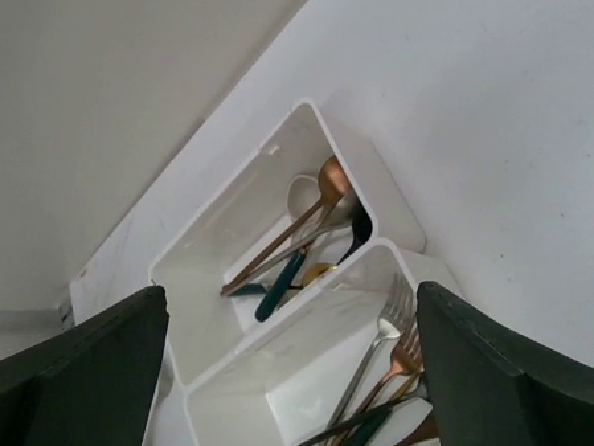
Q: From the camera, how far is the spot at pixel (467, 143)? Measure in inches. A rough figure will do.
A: 16 inches
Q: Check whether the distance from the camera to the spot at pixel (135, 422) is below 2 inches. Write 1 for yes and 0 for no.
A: 0
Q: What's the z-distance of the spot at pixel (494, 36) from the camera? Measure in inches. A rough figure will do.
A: 16 inches
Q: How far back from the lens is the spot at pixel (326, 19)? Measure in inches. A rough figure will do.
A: 21 inches
